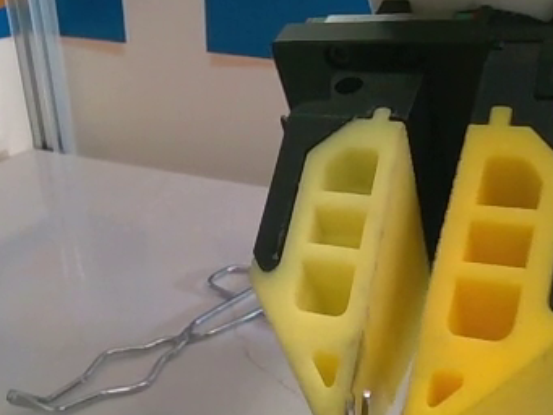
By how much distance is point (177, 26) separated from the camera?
792 millimetres

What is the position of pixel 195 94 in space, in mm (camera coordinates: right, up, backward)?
(-98, 138, -813)

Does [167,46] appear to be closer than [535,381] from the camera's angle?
No

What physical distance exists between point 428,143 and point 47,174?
0.69 metres

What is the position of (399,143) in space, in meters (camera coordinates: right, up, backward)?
(0.024, 0.012, -0.122)

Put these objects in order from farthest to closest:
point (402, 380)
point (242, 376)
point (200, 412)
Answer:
point (242, 376), point (200, 412), point (402, 380)

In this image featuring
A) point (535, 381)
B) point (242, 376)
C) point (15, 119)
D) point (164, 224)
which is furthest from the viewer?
point (15, 119)

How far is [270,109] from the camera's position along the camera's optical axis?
2.550 ft

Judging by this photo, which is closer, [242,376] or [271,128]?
[242,376]

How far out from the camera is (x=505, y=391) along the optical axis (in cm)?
9.5

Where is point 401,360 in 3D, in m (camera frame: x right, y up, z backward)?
(0.026, -0.032, -0.130)

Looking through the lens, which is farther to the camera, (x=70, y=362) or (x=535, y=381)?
(x=70, y=362)

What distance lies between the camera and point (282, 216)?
123 mm

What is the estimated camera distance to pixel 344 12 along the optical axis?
70.1 centimetres

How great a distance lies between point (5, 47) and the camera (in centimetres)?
84.0

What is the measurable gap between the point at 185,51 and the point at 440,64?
2.293 ft

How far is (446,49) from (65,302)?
440 mm

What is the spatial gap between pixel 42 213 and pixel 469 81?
1.951 feet

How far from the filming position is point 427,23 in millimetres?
136

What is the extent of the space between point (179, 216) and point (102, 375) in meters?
0.25

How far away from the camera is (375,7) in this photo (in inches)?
6.09

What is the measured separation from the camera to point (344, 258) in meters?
0.11

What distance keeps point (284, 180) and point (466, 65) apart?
45 mm
